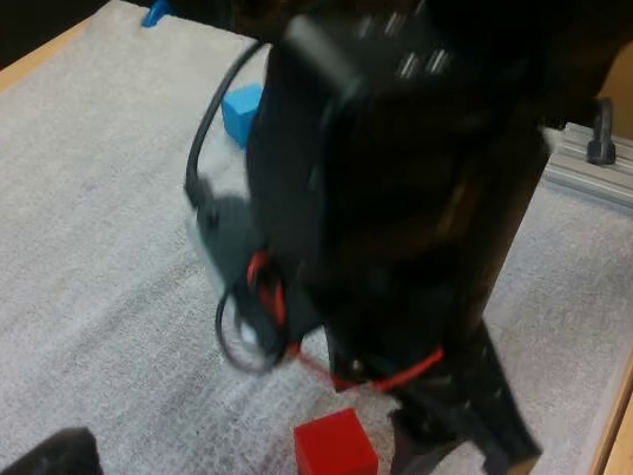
* **the spot at pixel 123,14 to the spot at pixel 51,151 straight line (m):** 0.28
* **camera range to the spot at pixel 123,14 (m):** 0.91
* **farther object (the spot at pixel 51,151 | the spot at pixel 163,404):** spot at pixel 51,151
* **depth at the spot at pixel 11,132 (m):** 0.74
* **the spot at pixel 269,381 observed depth (m):** 0.51
* **the spot at pixel 625,205 range from camera (m):** 0.64
* **true distance the spot at pixel 163,404 to the spot at pixel 625,205 (m):** 0.43
* **the spot at pixel 283,397 distance from viewpoint (m):** 0.50
